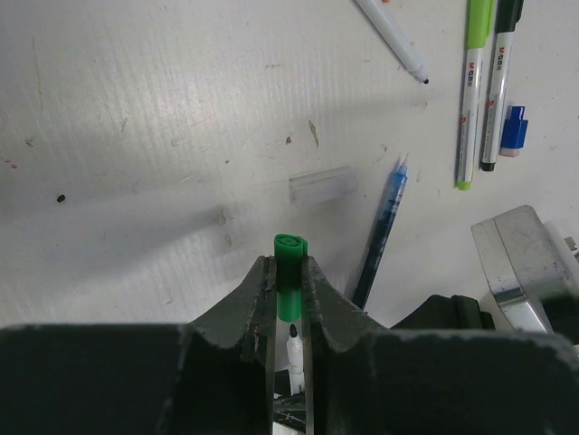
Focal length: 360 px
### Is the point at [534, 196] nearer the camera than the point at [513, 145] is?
nope

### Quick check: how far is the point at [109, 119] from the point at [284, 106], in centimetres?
about 8.0 cm

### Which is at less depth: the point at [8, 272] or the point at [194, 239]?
the point at [8, 272]

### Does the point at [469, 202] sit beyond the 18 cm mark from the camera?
yep

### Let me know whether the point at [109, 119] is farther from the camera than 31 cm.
nope

